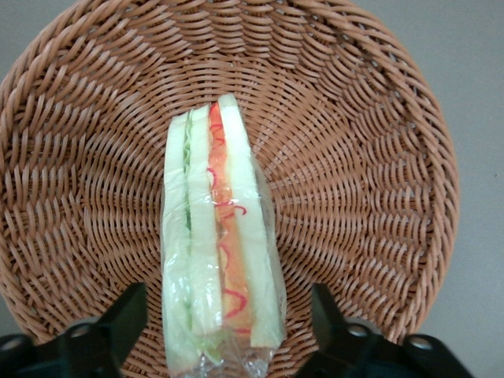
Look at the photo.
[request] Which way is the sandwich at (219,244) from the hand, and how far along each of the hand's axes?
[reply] left 0cm; up 3cm; back 2cm
